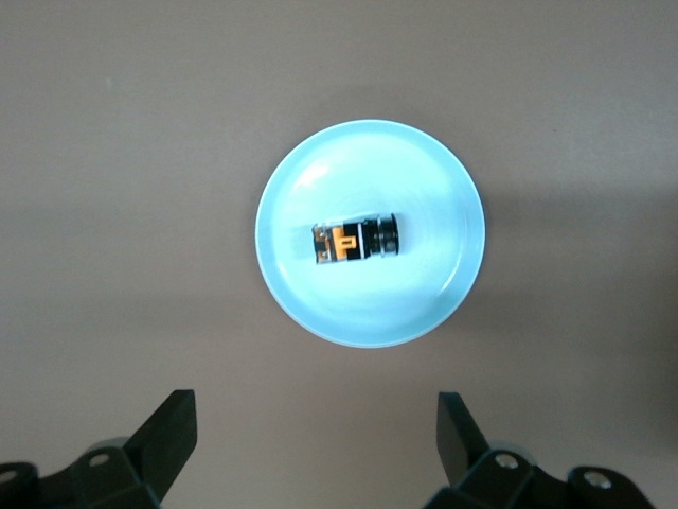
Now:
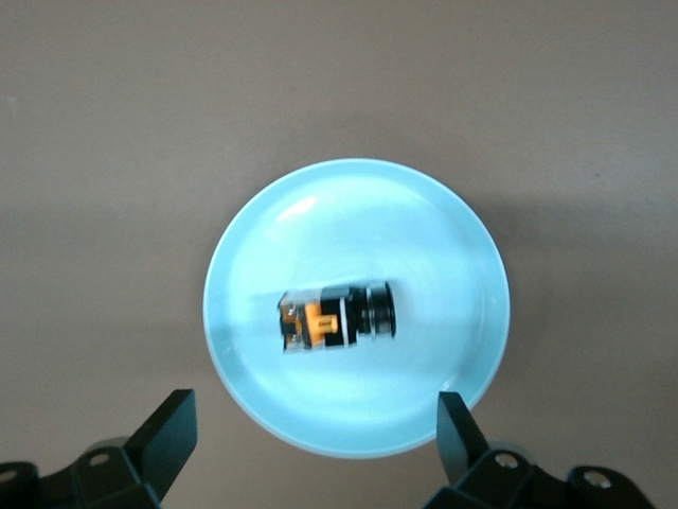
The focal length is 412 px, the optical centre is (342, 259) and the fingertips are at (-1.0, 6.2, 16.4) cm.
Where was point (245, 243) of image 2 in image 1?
[286, 186]
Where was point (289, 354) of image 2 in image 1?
[321, 265]
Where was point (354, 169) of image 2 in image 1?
[369, 127]
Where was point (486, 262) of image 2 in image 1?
[468, 200]
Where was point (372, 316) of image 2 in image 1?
[381, 238]
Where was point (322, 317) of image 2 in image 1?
[345, 237]
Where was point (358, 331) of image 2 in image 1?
[371, 249]
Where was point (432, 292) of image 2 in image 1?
[427, 223]
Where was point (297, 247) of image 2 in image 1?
[324, 189]
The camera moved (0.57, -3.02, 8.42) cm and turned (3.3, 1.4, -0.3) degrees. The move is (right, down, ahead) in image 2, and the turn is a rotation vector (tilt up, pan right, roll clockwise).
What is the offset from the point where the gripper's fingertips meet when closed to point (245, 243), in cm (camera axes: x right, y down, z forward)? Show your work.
Match in image 1: (286, 186)
Lens distortion: small
Without the rotation = (286, 186) rotated by (-3.3, -1.4, 0.3) degrees = (277, 210)
Shift in y = 210 - 243 = -33 px
Pixels from centre = 210 - 259 = -49 px
Depth = (focal length × move down - pixels from centre × move ahead) / shift = (412 × (-3.02) - (-49) × 8.42) / (-33) = (-1244.24 - (-412.58)) / (-33) = -831.66 / (-33) = 25.2 cm
Right of the camera = (x - centre x) × depth / focal length = (245 - 342) × 25.2 / 412 = -5.9 cm
Down from the camera = (y - centre y) × depth / focal length = (243 - 259) × 25.2 / 412 = -1.0 cm
Offset = (right, down, depth) - fingertips = (-5.9, -1.0, 25.2) - (-1.0, 6.2, 16.4) = (-4.9, -7.2, 8.8) cm
Between the fingers? no
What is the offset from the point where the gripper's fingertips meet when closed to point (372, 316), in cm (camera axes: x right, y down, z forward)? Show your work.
Match in image 1: (381, 238)
Lens distortion: small
Without the rotation = (381, 238) rotated by (-3.3, -1.4, 0.3) degrees = (371, 262)
Shift in y = 262 - 316 = -54 px
Pixels from centre = 262 - 259 = 3 px
Depth = (focal length × move down - pixels from centre × move ahead) / shift = (412 × (-3.02) - 3 × 8.42) / (-54) = (-1244.24 - 25.26) / (-54) = -1269.5 / (-54) = 23.5 cm
Right of the camera = (x - centre x) × depth / focal length = (372 - 342) × 23.5 / 412 = 1.7 cm
Down from the camera = (y - centre y) × depth / focal length = (316 - 259) × 23.5 / 412 = 3.3 cm
Offset = (right, down, depth) - fingertips = (1.7, 3.3, 23.5) - (-1.0, 6.2, 16.4) = (2.7, -2.9, 7.1) cm
Between the fingers? no
